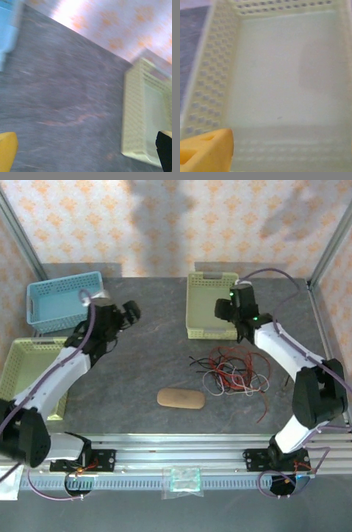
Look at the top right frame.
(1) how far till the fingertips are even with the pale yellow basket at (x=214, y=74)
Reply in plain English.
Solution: The pale yellow basket at (x=214, y=74) lies ahead of the gripper tips, along the gripper axis, by 17.4 centimeters.
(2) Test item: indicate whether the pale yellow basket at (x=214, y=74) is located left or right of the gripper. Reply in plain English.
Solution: The lateral correction needed for the pale yellow basket at (x=214, y=74) is to the left.
